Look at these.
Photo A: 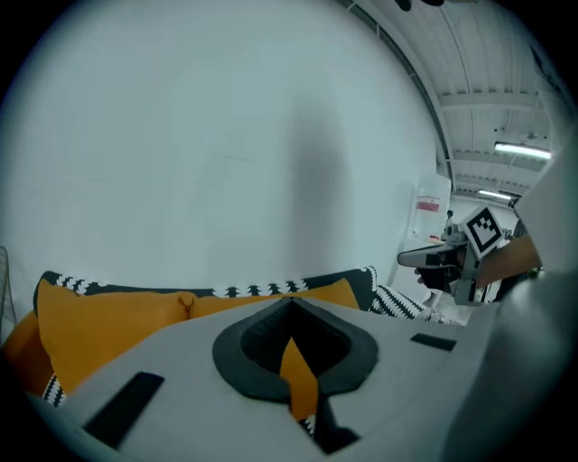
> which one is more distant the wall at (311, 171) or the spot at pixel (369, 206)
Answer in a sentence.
Of the wall at (311, 171) and the spot at pixel (369, 206), the more distant from the viewpoint is the spot at pixel (369, 206).
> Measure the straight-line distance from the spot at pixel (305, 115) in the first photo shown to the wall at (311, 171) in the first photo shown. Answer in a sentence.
Measured point to point, the spot at pixel (305, 115) in the first photo shown and the wall at (311, 171) in the first photo shown are 0.202 meters apart.
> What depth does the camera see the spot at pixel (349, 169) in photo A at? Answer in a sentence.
The photo places the spot at pixel (349, 169) in photo A at a depth of 0.516 meters.
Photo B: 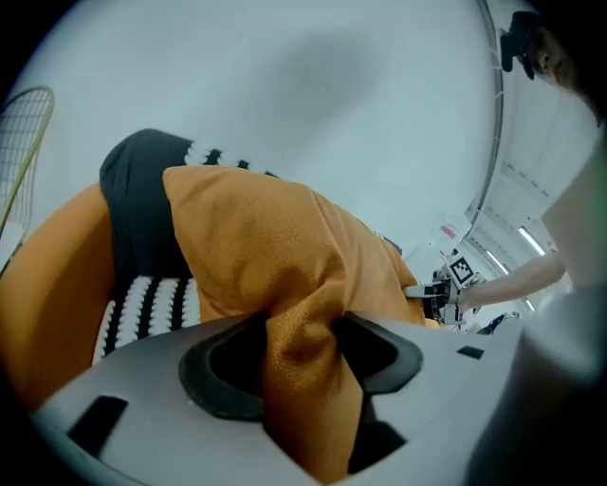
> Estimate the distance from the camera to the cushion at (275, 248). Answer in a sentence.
The estimated depth of the cushion at (275, 248) from the camera is 0.085 meters.
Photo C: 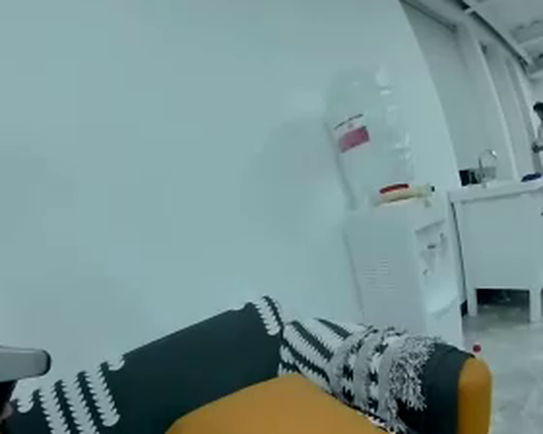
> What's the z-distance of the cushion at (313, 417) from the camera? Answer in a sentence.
Along the camera's viewing axis, the cushion at (313, 417) is 0.447 meters out.
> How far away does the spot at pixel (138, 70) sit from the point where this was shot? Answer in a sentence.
The spot at pixel (138, 70) has a depth from the camera of 0.890 meters.
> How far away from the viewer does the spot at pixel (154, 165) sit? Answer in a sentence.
In this image, the depth of the spot at pixel (154, 165) is roughly 0.857 meters.
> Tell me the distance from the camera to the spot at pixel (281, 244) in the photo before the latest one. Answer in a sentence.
Seen from the camera, the spot at pixel (281, 244) in the photo before the latest one lies at a depth of 0.086 meters.
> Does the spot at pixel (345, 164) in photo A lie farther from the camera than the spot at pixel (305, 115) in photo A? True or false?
true
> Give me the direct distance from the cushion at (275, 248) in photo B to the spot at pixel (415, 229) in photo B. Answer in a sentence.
The spot at pixel (415, 229) in photo B lies at a distance from the cushion at (275, 248) in photo B of about 1.300 meters.
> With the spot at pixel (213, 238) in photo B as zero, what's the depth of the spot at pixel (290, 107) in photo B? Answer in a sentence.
Relative to the camera, the spot at pixel (290, 107) in photo B is deeper than the spot at pixel (213, 238) in photo B by 0.181 meters.
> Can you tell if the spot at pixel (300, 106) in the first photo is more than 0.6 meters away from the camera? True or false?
false
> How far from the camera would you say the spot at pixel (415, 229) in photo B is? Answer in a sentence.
Relative to the camera, the spot at pixel (415, 229) in photo B sits at a depth of 1.007 meters.
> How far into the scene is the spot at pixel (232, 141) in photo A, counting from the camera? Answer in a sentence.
Measured from the camera, the spot at pixel (232, 141) in photo A is 0.313 meters away.
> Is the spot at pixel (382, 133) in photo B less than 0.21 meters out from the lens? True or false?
false
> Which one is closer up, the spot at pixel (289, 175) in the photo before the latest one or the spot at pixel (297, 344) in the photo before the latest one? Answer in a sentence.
Of the two, the spot at pixel (289, 175) in the photo before the latest one and the spot at pixel (297, 344) in the photo before the latest one, the one nearest the camera is the spot at pixel (297, 344) in the photo before the latest one.
